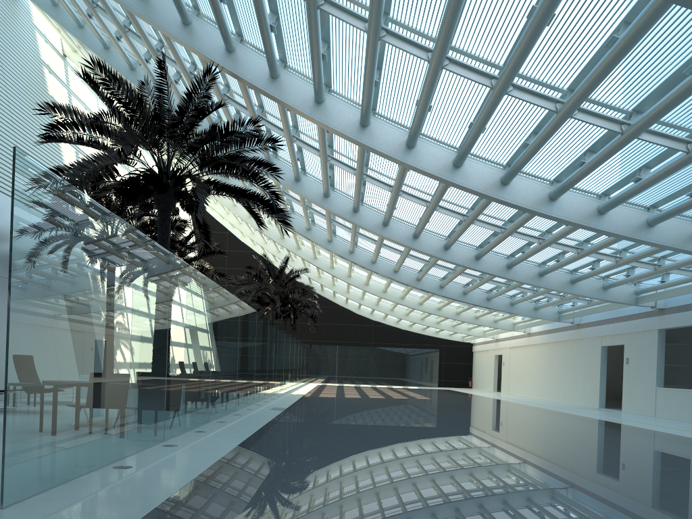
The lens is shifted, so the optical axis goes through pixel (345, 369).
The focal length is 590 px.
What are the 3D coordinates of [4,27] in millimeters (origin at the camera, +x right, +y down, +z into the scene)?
(-10717, -10722, 18484)

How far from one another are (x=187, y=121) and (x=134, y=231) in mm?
5858

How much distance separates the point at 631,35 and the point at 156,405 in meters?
7.00

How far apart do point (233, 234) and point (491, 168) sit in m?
33.1

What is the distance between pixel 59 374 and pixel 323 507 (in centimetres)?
254

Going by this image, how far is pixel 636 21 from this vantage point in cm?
601

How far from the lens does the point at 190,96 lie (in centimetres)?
1134

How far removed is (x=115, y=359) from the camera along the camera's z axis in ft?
20.9

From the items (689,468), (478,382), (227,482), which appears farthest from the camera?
(478,382)

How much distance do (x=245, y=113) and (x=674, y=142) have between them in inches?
382

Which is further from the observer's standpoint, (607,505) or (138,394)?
(138,394)

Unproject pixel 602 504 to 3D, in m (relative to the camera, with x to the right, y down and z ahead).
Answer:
(2.36, 1.24, 5.41)

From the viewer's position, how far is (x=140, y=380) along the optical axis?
23.5 ft

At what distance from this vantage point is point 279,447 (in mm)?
8373

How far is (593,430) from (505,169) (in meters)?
5.97

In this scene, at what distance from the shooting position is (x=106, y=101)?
35.8 ft

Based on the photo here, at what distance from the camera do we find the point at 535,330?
93.8ft

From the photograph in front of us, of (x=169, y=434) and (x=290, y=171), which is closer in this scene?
(x=169, y=434)

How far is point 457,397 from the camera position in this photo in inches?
1063

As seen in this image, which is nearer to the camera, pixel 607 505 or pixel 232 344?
pixel 607 505

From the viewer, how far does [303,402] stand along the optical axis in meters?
19.2

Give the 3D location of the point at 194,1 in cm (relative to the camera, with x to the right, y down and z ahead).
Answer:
(-280, -678, 1086)

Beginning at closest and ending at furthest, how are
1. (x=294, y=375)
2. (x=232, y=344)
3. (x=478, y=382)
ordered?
(x=232, y=344) < (x=294, y=375) < (x=478, y=382)
